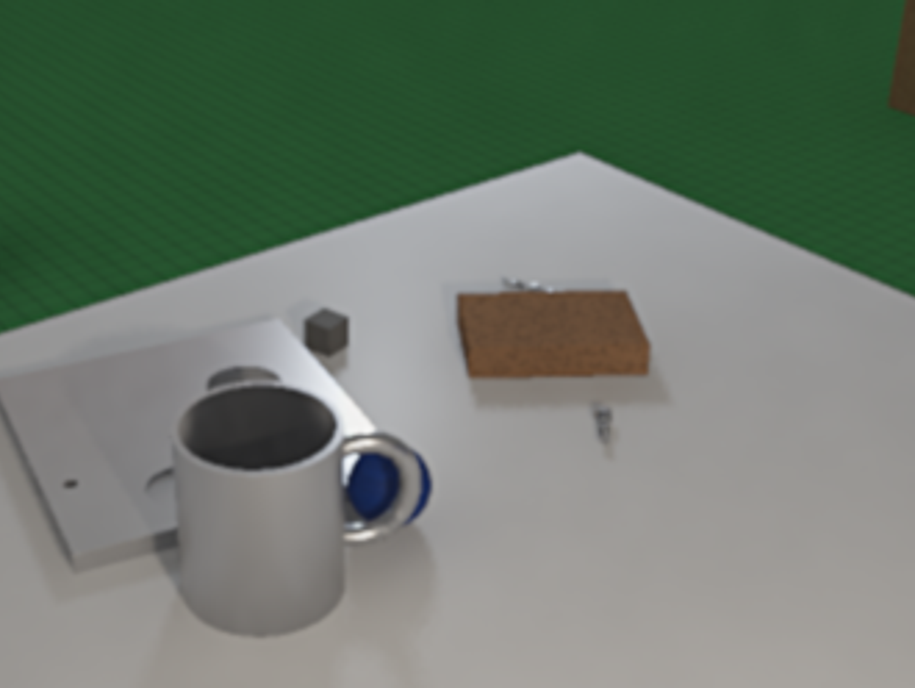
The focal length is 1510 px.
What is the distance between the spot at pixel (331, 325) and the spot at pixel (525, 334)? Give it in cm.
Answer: 11.5
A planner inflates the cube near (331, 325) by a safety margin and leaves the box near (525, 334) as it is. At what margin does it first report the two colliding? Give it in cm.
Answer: 6.8
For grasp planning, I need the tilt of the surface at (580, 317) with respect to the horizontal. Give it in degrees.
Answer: 0
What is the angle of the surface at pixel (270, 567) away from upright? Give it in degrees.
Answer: 0
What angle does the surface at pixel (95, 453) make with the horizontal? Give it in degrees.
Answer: 0
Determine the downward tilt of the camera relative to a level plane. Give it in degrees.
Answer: 29
